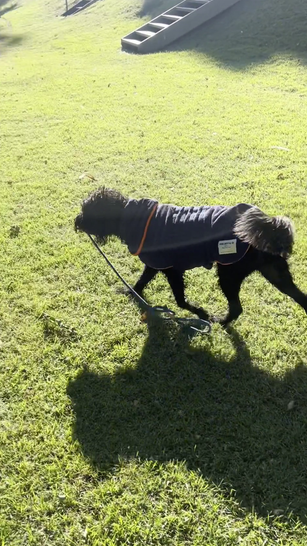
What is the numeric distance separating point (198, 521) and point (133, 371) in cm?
114

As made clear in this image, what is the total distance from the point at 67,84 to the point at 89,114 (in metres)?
2.70

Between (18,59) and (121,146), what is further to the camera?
(18,59)

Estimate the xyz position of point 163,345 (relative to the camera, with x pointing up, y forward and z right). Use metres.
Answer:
(-0.58, 3.26, 0.08)

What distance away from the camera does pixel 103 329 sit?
11.3ft

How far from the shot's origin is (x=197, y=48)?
39.3 ft

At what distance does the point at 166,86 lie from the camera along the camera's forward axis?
9.41 meters

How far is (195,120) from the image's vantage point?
24.7ft

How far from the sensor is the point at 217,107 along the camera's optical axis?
800 centimetres

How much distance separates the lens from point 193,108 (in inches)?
316

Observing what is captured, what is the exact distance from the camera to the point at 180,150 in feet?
21.2

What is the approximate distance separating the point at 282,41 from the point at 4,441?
1172 centimetres

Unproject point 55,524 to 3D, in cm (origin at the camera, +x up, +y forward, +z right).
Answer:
(-135, 218, -53)

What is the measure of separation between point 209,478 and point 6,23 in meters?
24.5

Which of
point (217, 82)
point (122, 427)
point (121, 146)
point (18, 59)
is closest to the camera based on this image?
point (122, 427)

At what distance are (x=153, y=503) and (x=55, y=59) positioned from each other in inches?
551

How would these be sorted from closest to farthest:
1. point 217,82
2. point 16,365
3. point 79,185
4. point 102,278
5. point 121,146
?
point 16,365
point 102,278
point 79,185
point 121,146
point 217,82

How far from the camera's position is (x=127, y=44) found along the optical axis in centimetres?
1310

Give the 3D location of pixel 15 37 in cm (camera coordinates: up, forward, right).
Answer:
(1017, 1763, -596)

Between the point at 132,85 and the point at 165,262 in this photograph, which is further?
the point at 132,85

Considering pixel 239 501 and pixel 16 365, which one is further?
pixel 16 365

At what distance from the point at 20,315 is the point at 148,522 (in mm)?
2122

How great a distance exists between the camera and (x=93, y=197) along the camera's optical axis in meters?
3.17
